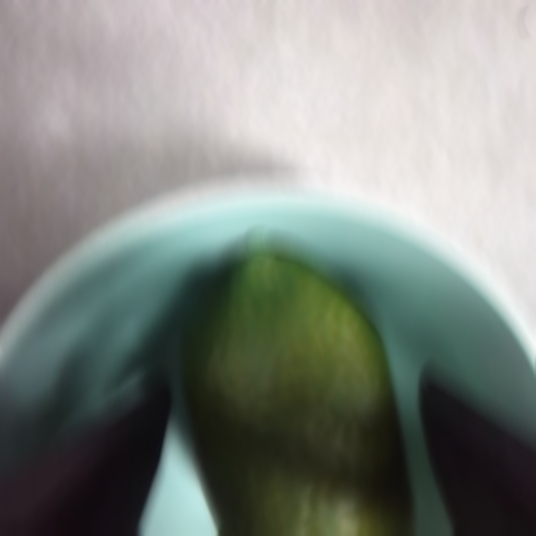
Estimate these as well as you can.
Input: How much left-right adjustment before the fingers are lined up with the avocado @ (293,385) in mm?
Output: 2 mm to the left
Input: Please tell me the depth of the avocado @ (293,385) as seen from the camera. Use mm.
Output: 105 mm
